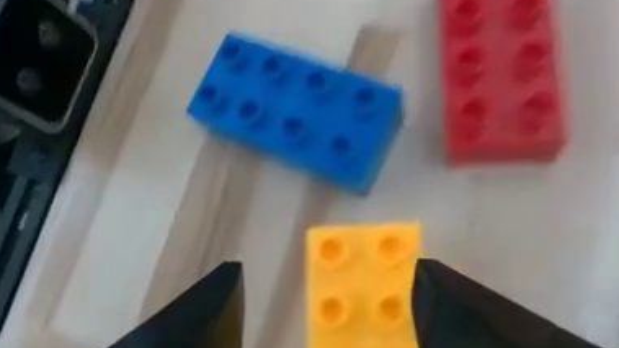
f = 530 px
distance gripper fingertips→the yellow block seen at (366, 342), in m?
about 0.037 meters

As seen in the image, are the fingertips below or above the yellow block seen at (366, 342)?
above

